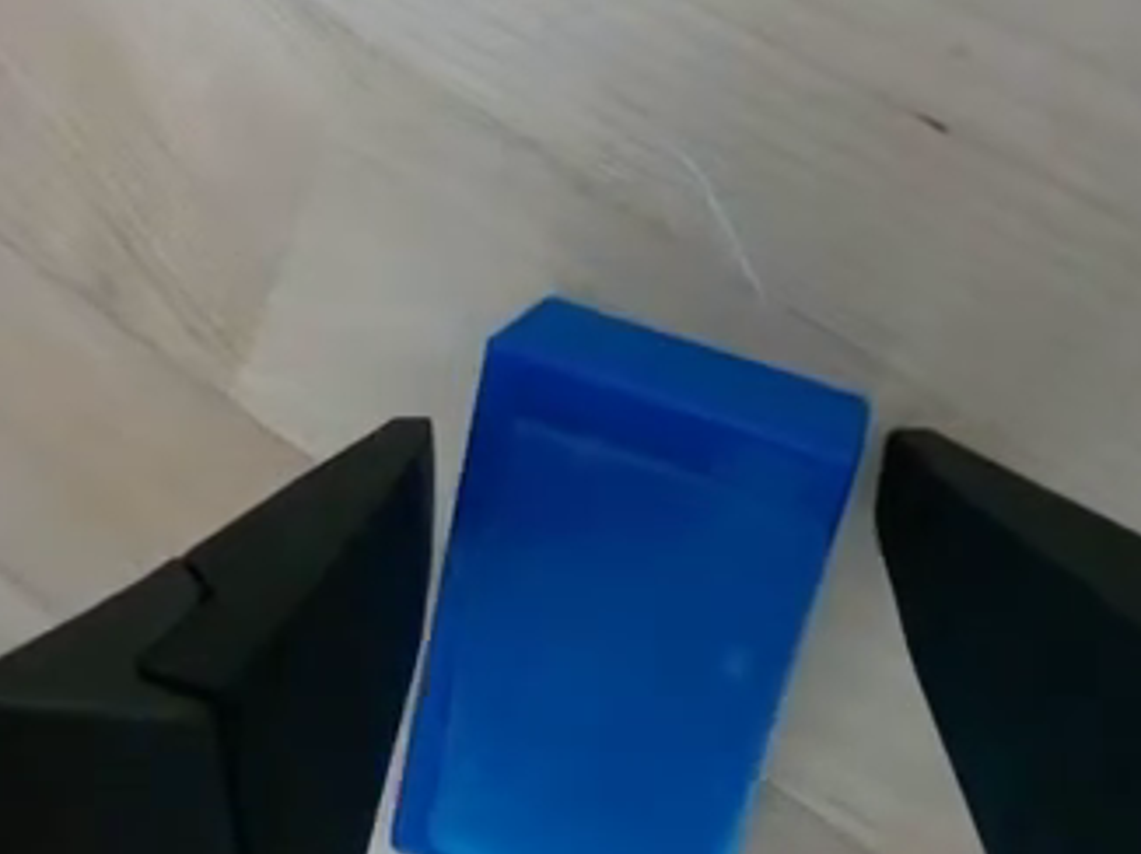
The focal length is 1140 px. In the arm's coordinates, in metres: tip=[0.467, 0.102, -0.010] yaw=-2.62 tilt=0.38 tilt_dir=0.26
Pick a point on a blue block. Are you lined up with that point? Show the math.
Blue block: at (663, 456)
Where the gripper would land: (657, 471)
Error right in the picture ≈ 0.004 m
Error up in the picture ≈ 0.008 m
Picture right, in the arm's axes = (cos(yaw), sin(yaw)) = (cos(-2.62), sin(-2.62)) = (-0.867, -0.498)
Picture up, in the arm's axes = (-sin(yaw), cos(yaw)) = (0.498, -0.867)
Move = error right × picture right + error up × picture up = 0.004 × (-0.867, -0.498) + 0.008 × (0.498, -0.867) = (0.001, -0.009) m
Goal = tip + move = (0.467, 0.102) + (0.001, -0.009) = (0.468, 0.093) m
Length of the move = √(0.001² + (-0.009)²) = 0.009 m
Lined up (within 0.02 m)? 0.009 < 0.02, so yes
